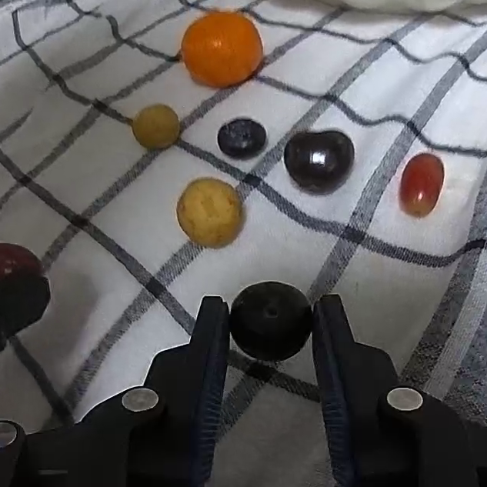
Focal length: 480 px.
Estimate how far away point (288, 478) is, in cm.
12.2
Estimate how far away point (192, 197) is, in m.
0.179
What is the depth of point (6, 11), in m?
0.399
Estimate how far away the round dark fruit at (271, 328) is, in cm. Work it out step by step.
Actual size: about 2.2 cm
Edges: (271, 281), (271, 361)
Size in the image = 361 - 281 = 80 px
Distance from the camera = focal length * actual size / size in the image = 480 * 2.2 / 80 = 13.2 cm
